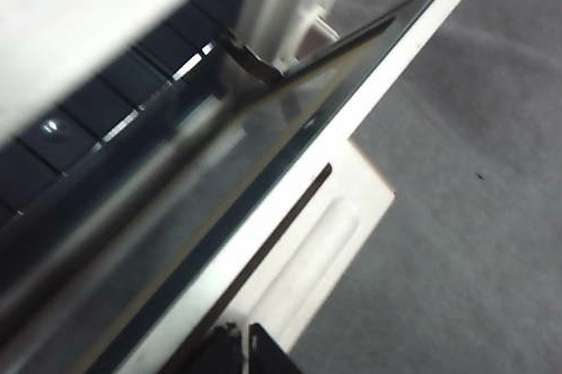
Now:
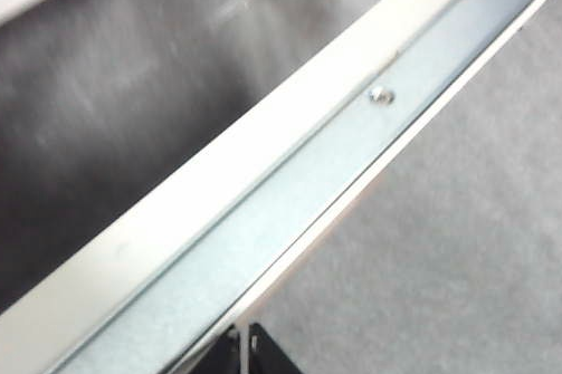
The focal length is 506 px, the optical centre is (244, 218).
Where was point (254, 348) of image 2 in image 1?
on the gripper
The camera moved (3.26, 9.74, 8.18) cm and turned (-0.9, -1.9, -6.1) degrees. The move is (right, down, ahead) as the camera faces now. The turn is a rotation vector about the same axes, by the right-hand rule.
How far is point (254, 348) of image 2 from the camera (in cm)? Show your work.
Same point in image 1: it moves with the camera, so can't triangulate
Depth ~ 10.4 cm
